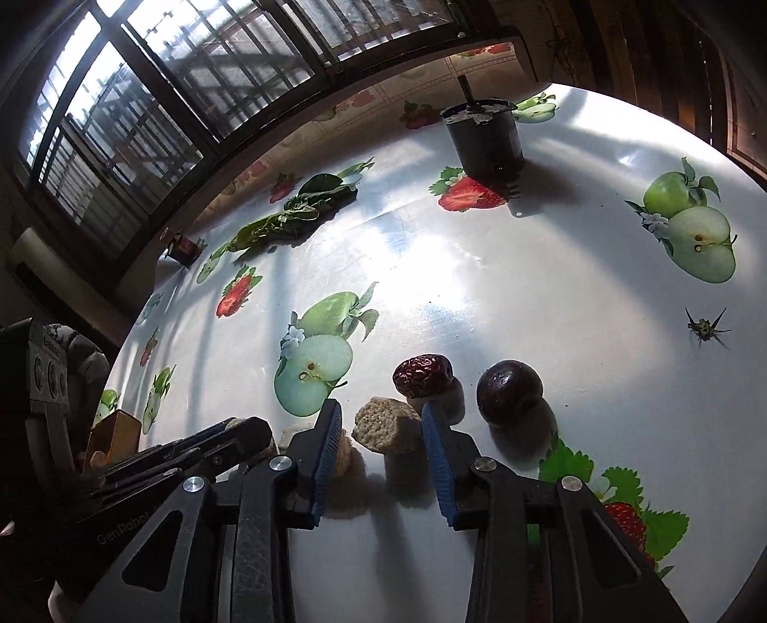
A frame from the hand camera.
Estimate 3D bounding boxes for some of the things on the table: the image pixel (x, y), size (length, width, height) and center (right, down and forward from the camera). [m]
dark brown round fruit: [508, 389]; [0.025, 0.020, 0.022]; [0.049, 0.033, 0.105] m

